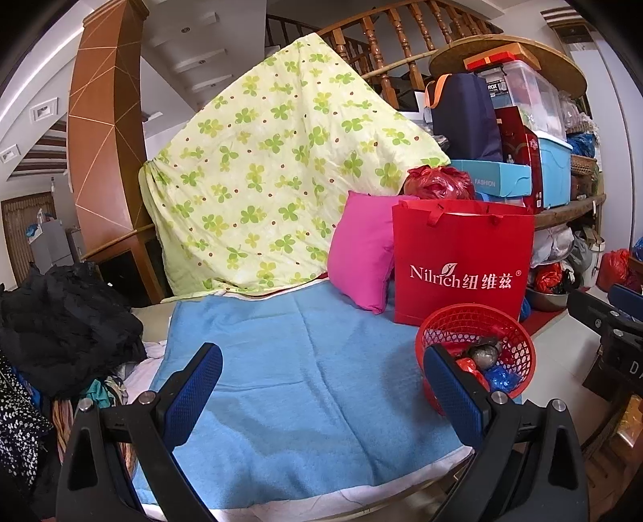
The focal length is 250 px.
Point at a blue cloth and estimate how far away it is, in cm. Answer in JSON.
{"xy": [318, 404], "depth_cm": 45.9}
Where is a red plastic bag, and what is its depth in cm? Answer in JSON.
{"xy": [425, 182], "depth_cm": 63.7}
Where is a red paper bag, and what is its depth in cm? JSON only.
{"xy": [458, 251], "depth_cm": 46.3}
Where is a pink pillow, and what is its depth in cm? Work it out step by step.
Location: (360, 256)
Opposite edges: (351, 298), (381, 196)
Size in pixels = √((381 - 351)² + (298 - 196)²) = 106 px
Actual size ≈ 35.8 cm
Distance from the camera = focal length · actual size / size in pixels = 250 · 35.8 / 106 = 84.4 cm
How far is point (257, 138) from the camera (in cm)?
110.8
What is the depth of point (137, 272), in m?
0.970
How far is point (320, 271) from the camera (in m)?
1.174
